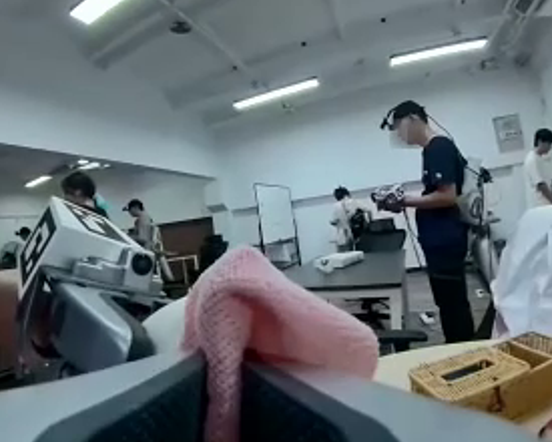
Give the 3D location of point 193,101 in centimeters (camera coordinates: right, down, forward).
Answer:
(-128.1, -190.8, 448.4)

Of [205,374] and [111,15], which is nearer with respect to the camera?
[205,374]

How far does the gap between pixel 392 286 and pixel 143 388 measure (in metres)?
1.64

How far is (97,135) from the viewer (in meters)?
3.22

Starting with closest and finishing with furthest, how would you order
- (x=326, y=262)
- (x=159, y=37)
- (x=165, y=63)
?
(x=326, y=262)
(x=159, y=37)
(x=165, y=63)

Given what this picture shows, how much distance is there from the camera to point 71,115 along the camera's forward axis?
112.85 inches

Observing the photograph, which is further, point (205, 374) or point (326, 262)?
point (326, 262)

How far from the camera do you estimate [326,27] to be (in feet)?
11.58

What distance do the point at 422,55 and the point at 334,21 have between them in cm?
116.7

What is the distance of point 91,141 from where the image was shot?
3.14 metres

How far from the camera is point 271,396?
0.278 feet

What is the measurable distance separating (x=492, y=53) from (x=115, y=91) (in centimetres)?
548.2

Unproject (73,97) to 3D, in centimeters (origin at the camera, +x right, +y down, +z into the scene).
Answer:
(-231.8, -143.3, 286.8)

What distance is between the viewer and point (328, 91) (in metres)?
4.75

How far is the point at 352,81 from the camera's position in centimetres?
454.8

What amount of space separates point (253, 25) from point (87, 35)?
2.04 meters

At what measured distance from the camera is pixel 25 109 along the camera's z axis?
2333 millimetres

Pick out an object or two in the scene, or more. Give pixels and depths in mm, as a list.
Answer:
- pink cloth (263, 322): 105 mm
